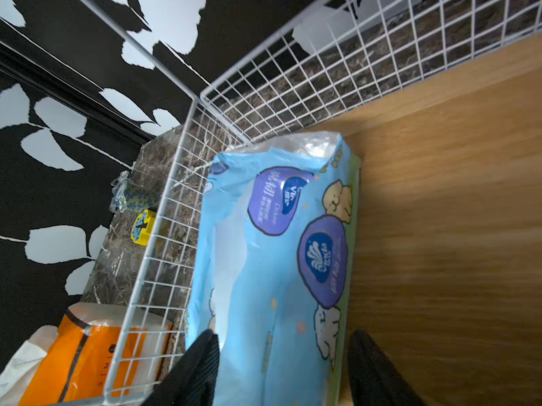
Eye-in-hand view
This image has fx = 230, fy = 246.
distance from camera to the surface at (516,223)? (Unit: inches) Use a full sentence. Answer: Relative to the camera, the surface at (516,223) sits at a depth of 3.7 inches.
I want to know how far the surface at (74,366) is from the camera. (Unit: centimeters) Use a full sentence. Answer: The surface at (74,366) is at a depth of 18.4 centimeters.
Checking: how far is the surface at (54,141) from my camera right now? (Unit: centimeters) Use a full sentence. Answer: The camera is separated from the surface at (54,141) by 46.8 centimeters.
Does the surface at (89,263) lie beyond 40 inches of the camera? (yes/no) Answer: no
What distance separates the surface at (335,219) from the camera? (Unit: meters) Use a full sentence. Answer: Relative to the camera, the surface at (335,219) sits at a depth of 0.112 meters.
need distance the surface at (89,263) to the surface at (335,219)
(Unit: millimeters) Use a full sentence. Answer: From the surface at (89,263) to the surface at (335,219) it is 580 millimeters.
